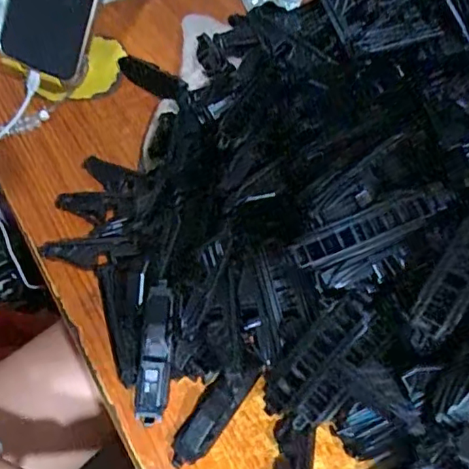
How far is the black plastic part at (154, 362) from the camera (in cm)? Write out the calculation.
Endpoints: (162, 283), (149, 425)
Physical size: about 8.3 cm
Apparent size = sqrt((162 - 149)^2 + (425 - 283)^2) = 143 px
Focal length: about 540 px
Depth = focal length * physical size / apparent size = 540 * 8.3 / 143 = 31.3 cm
